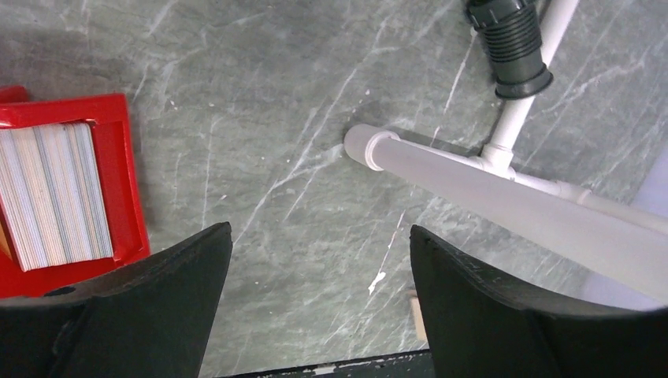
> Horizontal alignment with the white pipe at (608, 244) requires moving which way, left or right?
Hmm, right.
